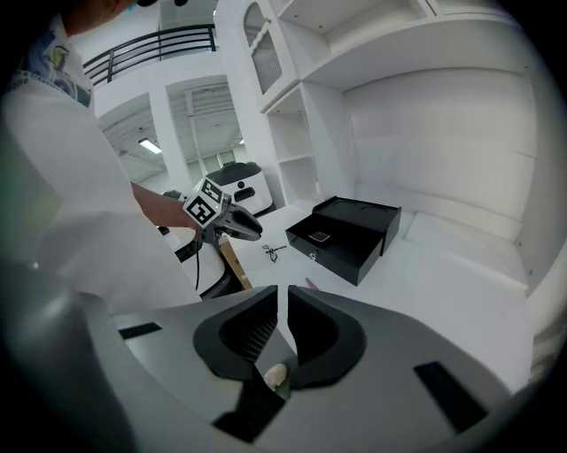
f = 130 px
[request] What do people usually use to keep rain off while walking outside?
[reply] An umbrella or raincoat
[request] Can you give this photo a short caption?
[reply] A gripper's view of a white desk and shelves, with a person in a white top holding another gripper nearby.
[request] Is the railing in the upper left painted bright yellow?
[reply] No, the railing is black.
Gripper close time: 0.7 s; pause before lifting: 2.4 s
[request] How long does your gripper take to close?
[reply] My gripper takes 0.7 s to close.
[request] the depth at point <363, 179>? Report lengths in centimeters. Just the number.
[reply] 54
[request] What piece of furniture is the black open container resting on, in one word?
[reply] Desk
